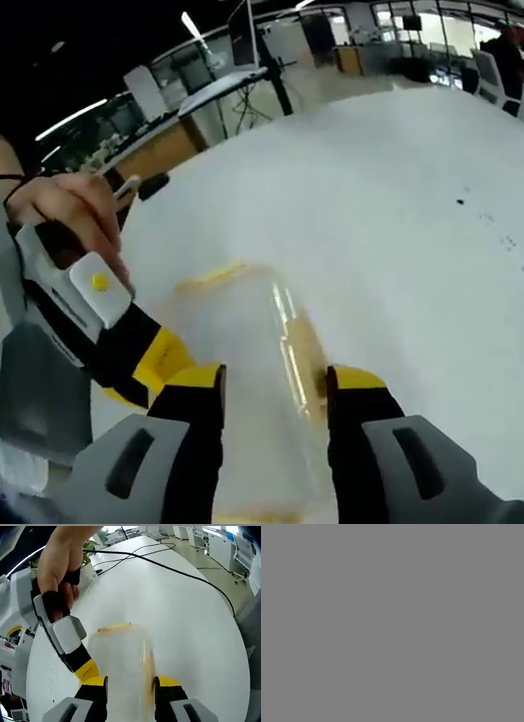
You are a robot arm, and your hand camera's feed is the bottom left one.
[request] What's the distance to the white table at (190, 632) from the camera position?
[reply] 181 millimetres
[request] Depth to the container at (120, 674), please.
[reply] 188 millimetres
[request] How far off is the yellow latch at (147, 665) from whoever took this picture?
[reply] 180 millimetres
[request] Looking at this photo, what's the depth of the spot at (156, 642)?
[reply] 198 millimetres
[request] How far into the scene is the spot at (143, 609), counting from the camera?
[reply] 258 millimetres
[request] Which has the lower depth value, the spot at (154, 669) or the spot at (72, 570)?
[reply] the spot at (72, 570)
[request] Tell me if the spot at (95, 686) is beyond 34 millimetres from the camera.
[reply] yes
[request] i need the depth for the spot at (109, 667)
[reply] 205 millimetres
